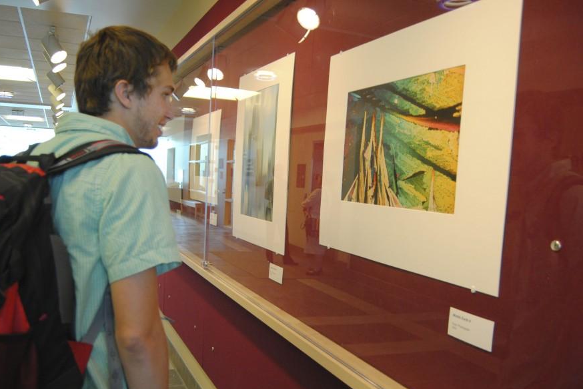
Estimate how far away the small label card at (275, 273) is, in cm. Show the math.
Edges: (269, 263), (282, 284)
Actual span ≈ 13.1 cm
Span in pixels = √((282 − 269)² + (284 − 263)²) = 25 px
Focal length ≈ 470 px
Depth = focal length × actual span / span in pixels = 470 × 13.1 / 25 = 246.3 cm
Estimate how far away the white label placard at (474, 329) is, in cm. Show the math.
Edges: (447, 321), (493, 337)
Actual span ≈ 13.2 cm
Span in pixels = √((493 − 447)² + (337 − 321)²) = 49 px
Depth = focal length × actual span / span in pixels = 470 × 13.2 / 49 = 126.6 cm
